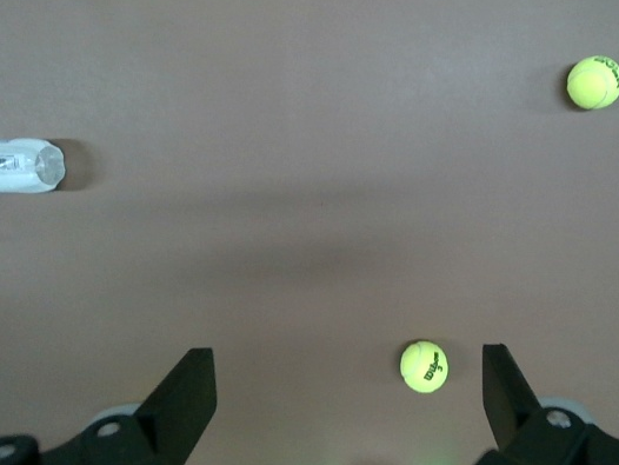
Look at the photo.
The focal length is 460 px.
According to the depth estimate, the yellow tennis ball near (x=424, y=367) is sixty-three centimetres from the camera.
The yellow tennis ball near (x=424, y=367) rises six centimetres from the floor.
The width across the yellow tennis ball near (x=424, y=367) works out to seven centimetres.
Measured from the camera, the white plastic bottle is sixty centimetres away.
